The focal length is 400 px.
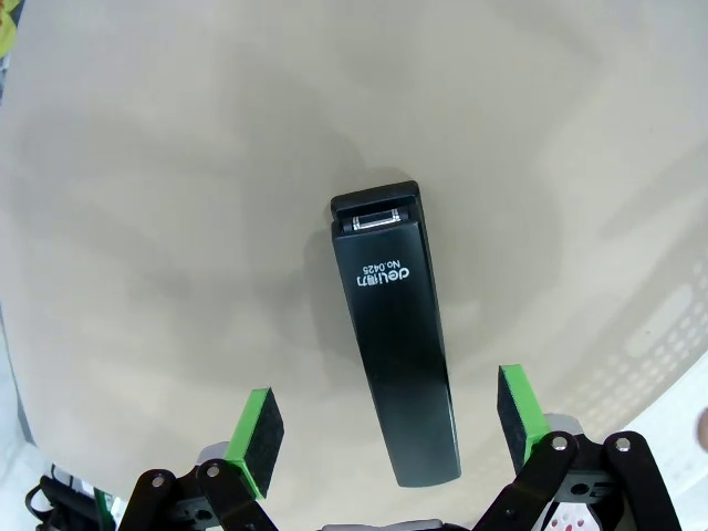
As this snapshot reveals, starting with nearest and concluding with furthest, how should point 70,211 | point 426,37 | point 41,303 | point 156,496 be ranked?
point 156,496, point 426,37, point 70,211, point 41,303

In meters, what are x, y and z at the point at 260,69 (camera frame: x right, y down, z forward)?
(-0.033, -0.070, 0.124)

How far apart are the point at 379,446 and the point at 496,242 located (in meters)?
0.150

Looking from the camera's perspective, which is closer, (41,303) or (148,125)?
(148,125)

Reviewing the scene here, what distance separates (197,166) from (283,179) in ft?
0.114

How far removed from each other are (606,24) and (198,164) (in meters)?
0.165

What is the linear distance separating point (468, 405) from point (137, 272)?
0.615 ft

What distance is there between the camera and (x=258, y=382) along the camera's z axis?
8.13 inches

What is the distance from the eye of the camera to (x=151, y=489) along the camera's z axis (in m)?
0.083

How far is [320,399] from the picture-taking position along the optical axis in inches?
8.37

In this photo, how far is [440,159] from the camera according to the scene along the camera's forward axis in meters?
0.141

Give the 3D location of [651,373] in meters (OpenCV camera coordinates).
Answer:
(0.190, 0.065, 0.203)

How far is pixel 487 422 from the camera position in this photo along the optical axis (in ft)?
0.730

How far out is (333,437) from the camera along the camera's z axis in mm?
232

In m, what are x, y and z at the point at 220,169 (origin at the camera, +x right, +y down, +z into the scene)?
(-0.051, -0.039, 0.144)

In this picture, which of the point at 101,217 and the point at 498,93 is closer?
the point at 498,93

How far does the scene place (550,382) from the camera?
0.204 m

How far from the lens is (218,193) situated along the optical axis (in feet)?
0.491

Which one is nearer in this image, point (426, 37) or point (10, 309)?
point (426, 37)

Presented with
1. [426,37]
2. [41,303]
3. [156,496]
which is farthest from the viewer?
[41,303]

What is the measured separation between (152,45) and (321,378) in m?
0.172

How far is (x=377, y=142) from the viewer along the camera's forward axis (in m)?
0.138

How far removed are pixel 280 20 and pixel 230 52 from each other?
2.1 centimetres
